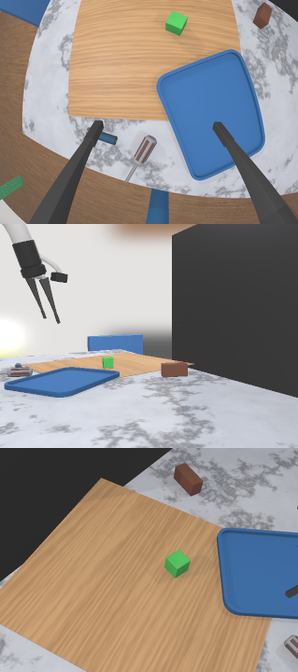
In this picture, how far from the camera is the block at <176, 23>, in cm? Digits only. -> 20.2
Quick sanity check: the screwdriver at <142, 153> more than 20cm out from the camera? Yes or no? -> yes
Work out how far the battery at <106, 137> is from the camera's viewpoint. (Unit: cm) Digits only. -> 25.4
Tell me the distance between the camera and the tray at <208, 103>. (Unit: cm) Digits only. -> 23.8
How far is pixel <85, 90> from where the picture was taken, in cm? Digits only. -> 26.6
